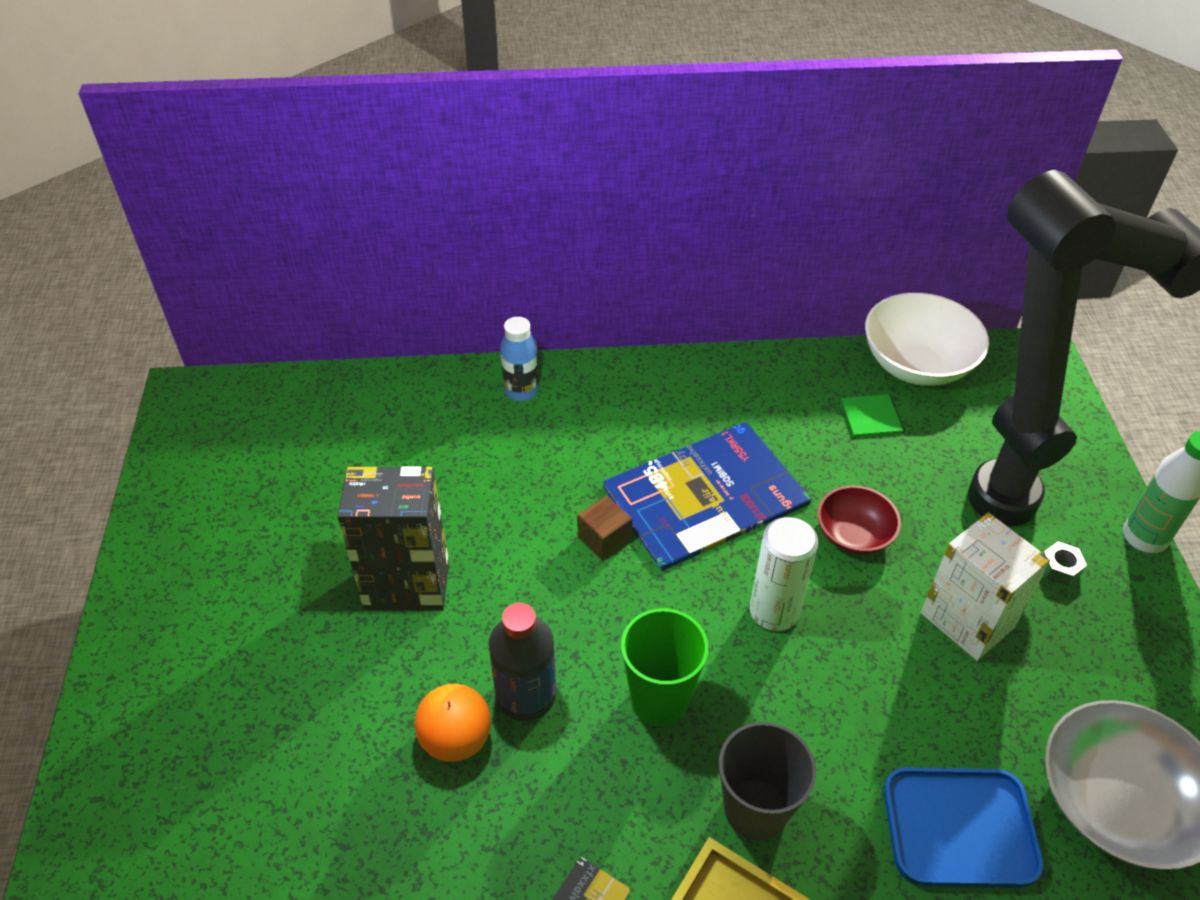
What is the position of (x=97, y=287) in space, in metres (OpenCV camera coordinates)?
(-1.123, -0.363, 2.471)

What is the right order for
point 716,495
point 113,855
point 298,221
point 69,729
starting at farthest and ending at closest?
point 298,221
point 716,495
point 69,729
point 113,855

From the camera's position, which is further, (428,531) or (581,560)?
(581,560)

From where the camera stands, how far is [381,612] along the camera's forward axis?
1.173 m

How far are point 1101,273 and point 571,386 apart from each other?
1.546m

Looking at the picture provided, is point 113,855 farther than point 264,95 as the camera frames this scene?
No

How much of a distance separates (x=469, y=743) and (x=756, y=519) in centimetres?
41.7

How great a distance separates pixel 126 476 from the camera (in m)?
1.294

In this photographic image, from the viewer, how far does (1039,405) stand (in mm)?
1113

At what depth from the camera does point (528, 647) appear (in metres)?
1.012

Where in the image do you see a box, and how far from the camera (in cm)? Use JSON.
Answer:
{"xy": [395, 537], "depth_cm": 107.6}

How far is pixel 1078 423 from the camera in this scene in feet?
4.454

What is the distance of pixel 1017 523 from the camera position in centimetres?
124.5

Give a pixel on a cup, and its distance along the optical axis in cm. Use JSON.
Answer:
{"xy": [663, 658], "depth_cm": 110.1}

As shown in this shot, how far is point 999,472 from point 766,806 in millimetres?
463

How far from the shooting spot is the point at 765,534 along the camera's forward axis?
108.0 centimetres

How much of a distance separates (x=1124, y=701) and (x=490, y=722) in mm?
609

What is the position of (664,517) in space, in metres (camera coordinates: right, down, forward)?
(0.073, 0.076, 1.246)

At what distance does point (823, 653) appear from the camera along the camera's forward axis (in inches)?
45.02
